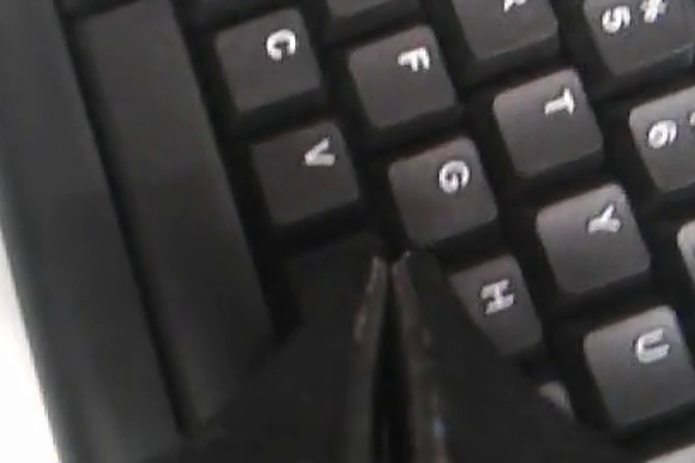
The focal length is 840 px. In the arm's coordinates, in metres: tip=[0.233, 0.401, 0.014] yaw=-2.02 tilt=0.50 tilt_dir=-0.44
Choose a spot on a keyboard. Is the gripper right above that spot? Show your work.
Keyboard: pixel (519, 12)
Where the gripper would land: (386, 356)
Error right in the picture ≈ 0.020 m
Error up in the picture ≈ 0.054 m
Picture right, in the arm's axes = (cos(yaw), sin(yaw)) = (cos(-2.02), sin(-2.02)) = (-0.434, -0.901)
Picture up, in the arm's axes = (-sin(yaw), cos(yaw)) = (0.901, -0.434)
Move = error right × picture right + error up × picture up = 0.020 × (-0.434, -0.901) + 0.054 × (0.901, -0.434) = (0.040, -0.041) m
New position = tip + move = (0.233, 0.401) + (0.040, -0.041) = (0.273, 0.360) m
Distance to move = √(0.040² + (-0.041)²) = 0.057 m
Lined up (within 0.02 m)? 0.057 ≥ 0.02, so no
